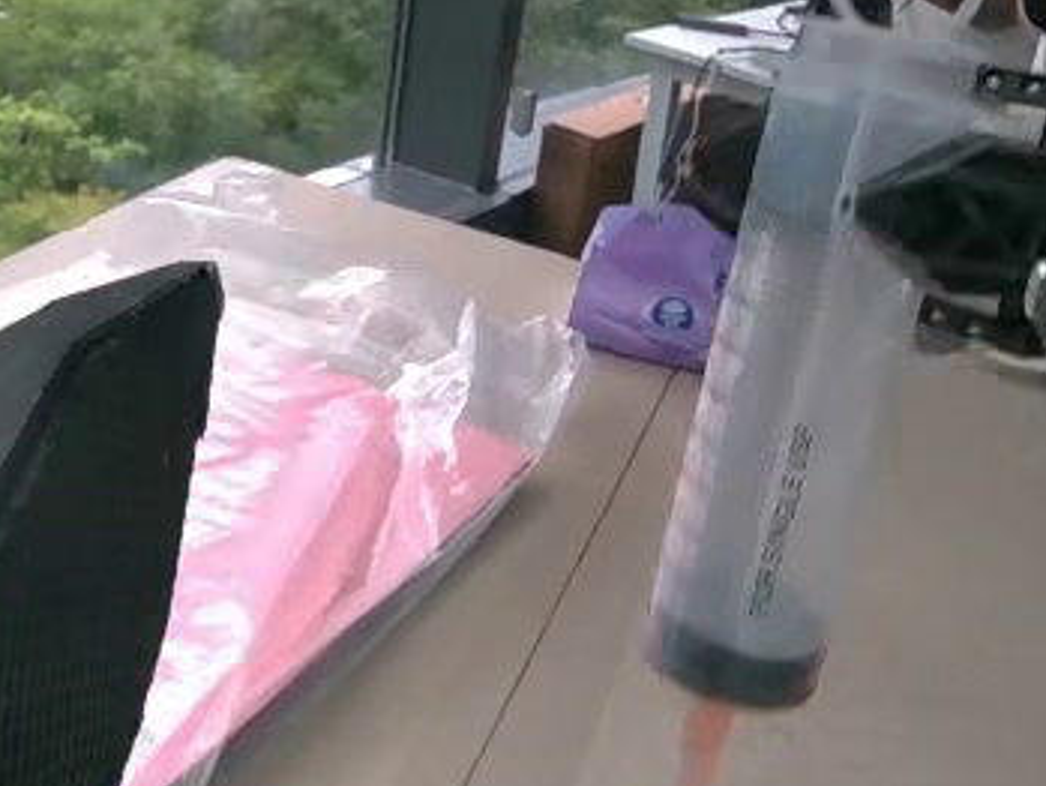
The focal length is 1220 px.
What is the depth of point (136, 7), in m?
1.130
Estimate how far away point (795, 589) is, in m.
0.224
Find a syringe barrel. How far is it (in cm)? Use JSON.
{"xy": [822, 313], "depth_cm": 21.3}
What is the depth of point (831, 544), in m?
0.228
